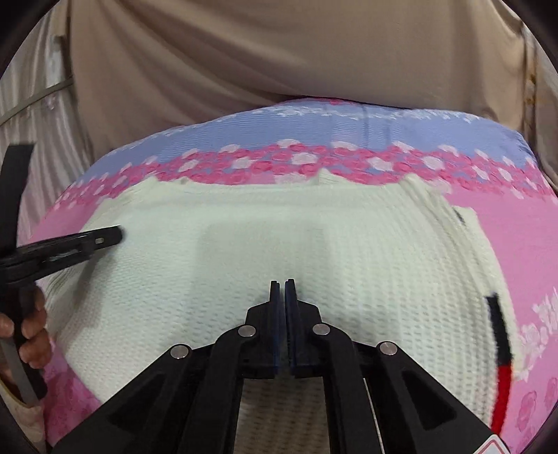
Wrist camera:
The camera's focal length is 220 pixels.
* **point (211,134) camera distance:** 402 mm
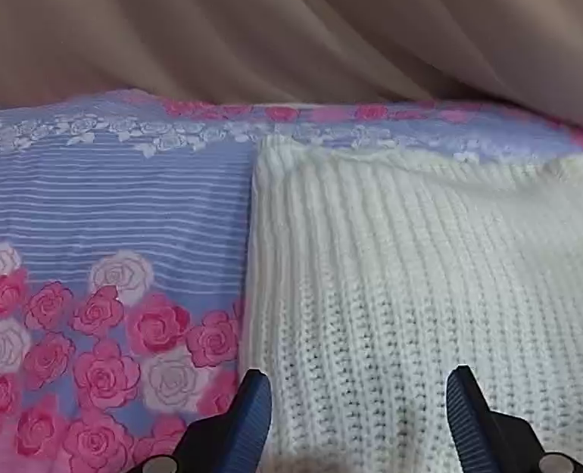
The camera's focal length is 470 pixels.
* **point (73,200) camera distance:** 274 mm
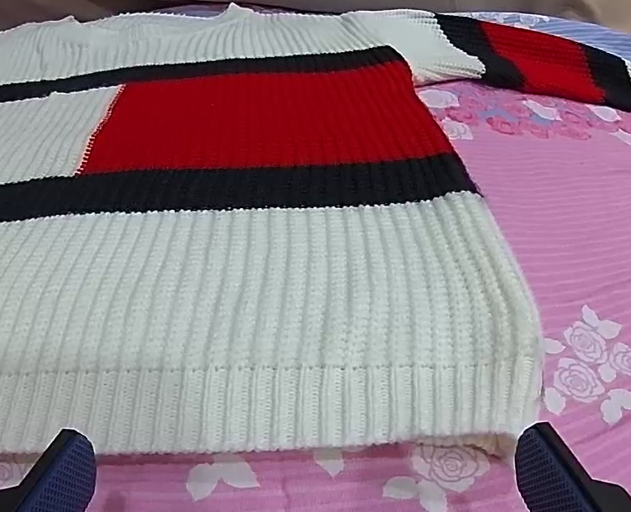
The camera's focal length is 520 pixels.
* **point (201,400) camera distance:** 167 mm
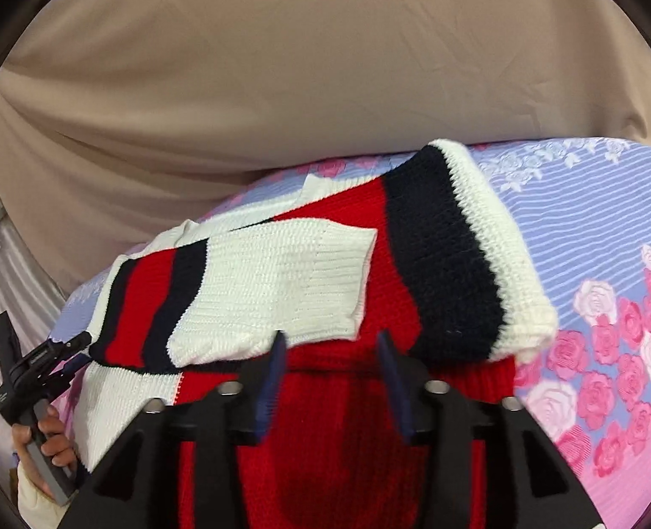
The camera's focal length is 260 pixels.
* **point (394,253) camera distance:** 173 mm
